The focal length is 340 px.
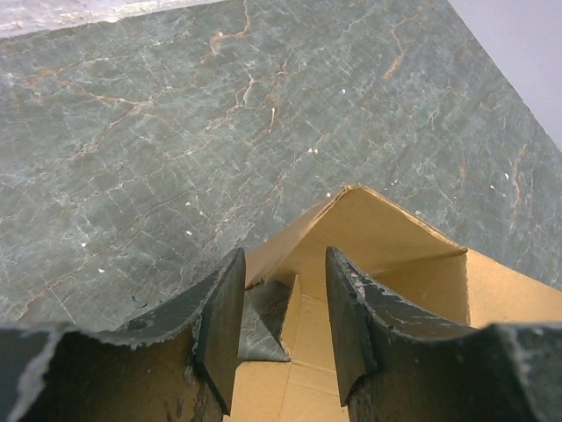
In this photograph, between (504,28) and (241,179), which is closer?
(241,179)

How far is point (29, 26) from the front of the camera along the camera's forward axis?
0.296 meters

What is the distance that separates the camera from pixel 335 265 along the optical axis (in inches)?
4.69

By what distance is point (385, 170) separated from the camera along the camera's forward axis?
1.358 feet

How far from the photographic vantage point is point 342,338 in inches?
4.00

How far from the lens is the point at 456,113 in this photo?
515 mm

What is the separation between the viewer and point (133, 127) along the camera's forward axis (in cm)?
30.7

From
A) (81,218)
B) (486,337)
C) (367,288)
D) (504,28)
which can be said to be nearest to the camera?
(486,337)

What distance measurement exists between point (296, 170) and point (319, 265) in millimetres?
137

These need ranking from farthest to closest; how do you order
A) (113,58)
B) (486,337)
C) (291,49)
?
(291,49) → (113,58) → (486,337)

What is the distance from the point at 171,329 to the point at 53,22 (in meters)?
0.357

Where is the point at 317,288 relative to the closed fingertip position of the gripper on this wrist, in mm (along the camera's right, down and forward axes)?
(30, 50, 153)

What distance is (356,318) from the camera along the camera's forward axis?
79 millimetres

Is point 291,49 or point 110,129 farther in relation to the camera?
point 291,49

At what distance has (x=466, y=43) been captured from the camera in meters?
0.603

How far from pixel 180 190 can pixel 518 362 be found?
29.9cm

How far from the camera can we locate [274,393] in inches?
10.91

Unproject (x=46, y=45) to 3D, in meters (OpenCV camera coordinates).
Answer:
(-0.213, -0.146, 0.300)

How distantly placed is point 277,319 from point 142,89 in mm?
248

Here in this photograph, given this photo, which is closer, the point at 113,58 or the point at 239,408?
the point at 239,408

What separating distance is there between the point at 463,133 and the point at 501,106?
0.140 metres

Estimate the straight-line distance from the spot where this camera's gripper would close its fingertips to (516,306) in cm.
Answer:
11.5

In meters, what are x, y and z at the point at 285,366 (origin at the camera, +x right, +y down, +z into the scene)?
(-0.001, 0.132, 0.290)

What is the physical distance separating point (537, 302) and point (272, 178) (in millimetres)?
240

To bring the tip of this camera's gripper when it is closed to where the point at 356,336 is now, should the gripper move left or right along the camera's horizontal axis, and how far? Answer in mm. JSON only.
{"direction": "right", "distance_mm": 19}

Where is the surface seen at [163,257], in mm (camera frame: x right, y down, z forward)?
(-101, 38, 280)

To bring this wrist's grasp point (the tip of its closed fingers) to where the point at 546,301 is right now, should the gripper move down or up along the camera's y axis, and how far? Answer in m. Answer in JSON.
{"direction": "down", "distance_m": 0.026}
